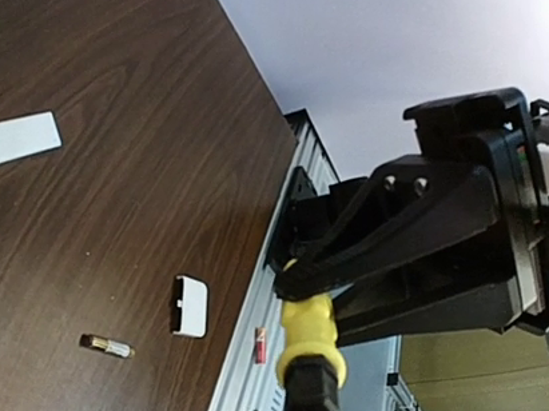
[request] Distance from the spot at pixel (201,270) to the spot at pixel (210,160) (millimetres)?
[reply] 131 millimetres
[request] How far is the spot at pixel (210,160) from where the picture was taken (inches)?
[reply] 20.1 inches
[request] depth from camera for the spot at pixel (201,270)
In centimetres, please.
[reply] 45.4 centimetres
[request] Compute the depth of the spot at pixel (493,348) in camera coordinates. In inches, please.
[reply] 100.7 inches
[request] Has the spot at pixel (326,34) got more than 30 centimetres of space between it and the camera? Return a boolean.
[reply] True
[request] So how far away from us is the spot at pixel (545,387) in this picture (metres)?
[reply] 2.297 metres
